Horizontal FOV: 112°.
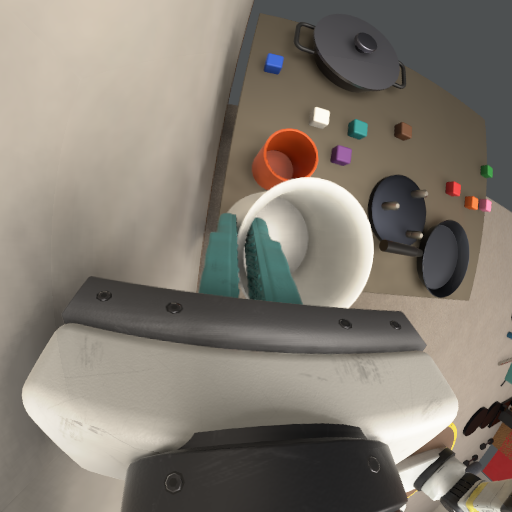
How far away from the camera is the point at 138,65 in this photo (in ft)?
0.29

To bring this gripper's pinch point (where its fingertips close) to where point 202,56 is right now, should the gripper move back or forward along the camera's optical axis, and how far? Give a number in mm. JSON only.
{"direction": "forward", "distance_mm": 36}

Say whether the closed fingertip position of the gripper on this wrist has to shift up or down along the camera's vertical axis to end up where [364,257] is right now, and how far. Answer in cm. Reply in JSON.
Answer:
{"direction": "down", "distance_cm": 1.9}

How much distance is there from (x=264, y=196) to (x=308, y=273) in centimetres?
12.4

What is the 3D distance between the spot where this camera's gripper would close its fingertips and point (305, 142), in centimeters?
22.0

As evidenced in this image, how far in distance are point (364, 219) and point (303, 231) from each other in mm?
112

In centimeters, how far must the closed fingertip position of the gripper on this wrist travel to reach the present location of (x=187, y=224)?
26.9

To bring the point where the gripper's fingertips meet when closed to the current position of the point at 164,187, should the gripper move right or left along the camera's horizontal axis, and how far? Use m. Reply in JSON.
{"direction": "left", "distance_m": 0.067}

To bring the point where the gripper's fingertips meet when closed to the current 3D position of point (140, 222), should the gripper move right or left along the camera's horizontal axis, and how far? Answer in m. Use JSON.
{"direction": "left", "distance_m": 0.063}

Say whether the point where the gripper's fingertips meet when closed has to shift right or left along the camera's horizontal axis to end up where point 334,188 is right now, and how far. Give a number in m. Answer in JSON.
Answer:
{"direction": "right", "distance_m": 0.062}

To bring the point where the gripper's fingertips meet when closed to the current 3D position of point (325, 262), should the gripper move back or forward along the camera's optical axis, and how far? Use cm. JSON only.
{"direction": "forward", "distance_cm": 4.9}

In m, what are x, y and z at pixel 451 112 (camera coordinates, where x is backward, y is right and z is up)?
(-0.471, 0.508, 0.373)

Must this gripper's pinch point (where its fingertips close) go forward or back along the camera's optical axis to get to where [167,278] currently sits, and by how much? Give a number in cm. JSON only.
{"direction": "forward", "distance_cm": 11.0}

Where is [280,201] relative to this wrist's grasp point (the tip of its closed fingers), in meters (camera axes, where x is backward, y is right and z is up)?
(-0.084, 0.037, 0.039)

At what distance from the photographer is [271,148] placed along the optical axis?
1.346 feet

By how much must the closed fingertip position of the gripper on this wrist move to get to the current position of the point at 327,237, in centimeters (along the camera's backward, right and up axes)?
(-4.9, 7.7, -0.1)

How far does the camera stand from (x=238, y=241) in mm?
152

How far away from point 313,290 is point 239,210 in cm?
9.2

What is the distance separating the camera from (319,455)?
0.03m

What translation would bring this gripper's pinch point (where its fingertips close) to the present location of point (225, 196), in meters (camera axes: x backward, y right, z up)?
(-0.243, -0.040, 0.082)
